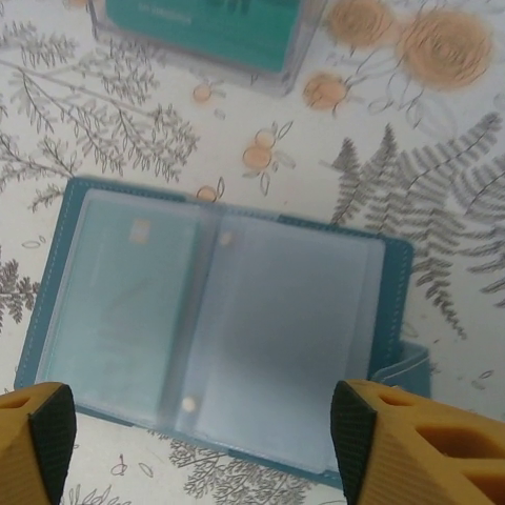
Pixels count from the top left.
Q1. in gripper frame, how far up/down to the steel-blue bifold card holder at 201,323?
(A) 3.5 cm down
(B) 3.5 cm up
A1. (A) 3.5 cm down

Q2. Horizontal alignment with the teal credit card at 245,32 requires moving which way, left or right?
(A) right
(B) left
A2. (A) right

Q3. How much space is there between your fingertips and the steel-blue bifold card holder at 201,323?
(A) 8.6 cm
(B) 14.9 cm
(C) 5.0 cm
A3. (A) 8.6 cm

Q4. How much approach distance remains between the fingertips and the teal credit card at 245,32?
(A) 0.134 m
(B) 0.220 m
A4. (A) 0.134 m

